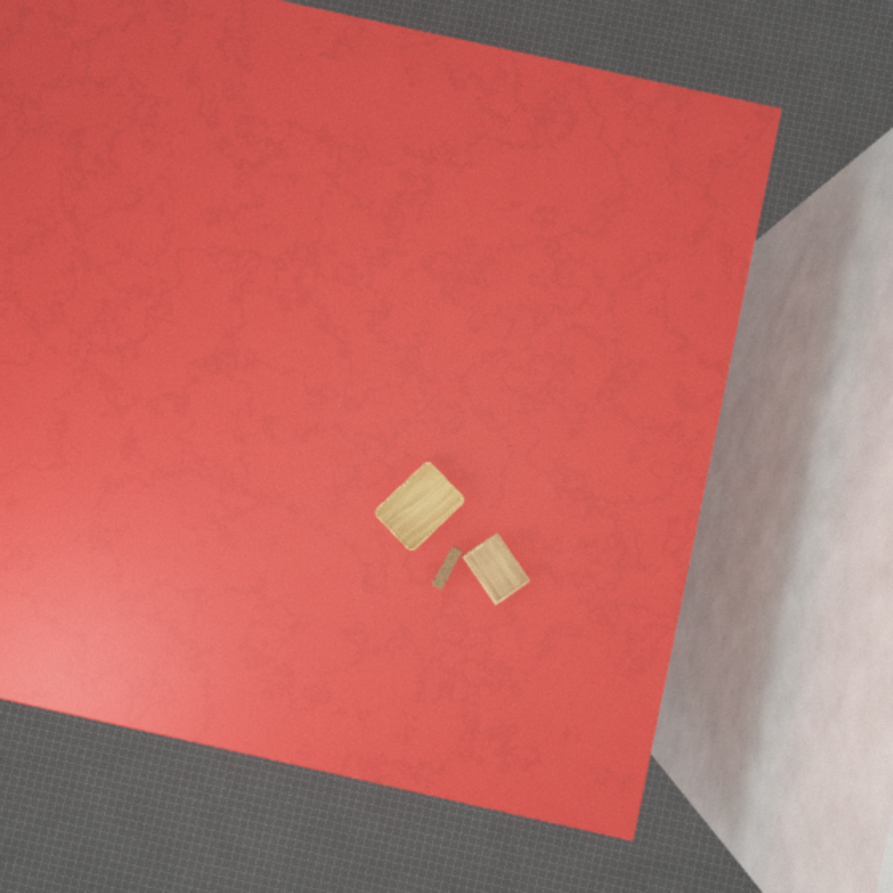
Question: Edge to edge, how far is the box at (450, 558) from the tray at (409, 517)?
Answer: 1 inch

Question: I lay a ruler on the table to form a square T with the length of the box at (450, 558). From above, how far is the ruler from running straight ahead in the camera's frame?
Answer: 62 degrees

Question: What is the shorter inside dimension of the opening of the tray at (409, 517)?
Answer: 3 inches

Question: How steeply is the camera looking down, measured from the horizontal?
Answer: 87 degrees

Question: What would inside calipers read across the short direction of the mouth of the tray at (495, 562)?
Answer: 2 inches

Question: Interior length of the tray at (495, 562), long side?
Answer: 3 inches

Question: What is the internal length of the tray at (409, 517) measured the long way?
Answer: 4 inches

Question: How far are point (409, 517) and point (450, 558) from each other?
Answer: 3 inches

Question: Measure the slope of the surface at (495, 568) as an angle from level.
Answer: 0 degrees

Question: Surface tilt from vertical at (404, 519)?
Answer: 90 degrees

